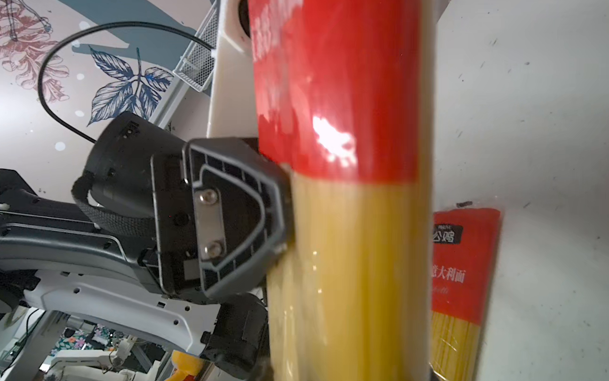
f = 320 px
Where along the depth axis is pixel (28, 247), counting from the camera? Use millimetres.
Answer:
Roughly 301 millimetres.
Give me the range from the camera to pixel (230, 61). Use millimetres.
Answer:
Roughly 164 millimetres.
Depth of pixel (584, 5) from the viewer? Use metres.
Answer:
Roughly 0.329 metres.
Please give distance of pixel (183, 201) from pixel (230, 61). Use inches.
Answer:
Roughly 2.7 inches.
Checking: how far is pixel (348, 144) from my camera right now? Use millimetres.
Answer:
Roughly 62 millimetres.
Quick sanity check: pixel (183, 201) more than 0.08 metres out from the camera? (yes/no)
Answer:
Yes.
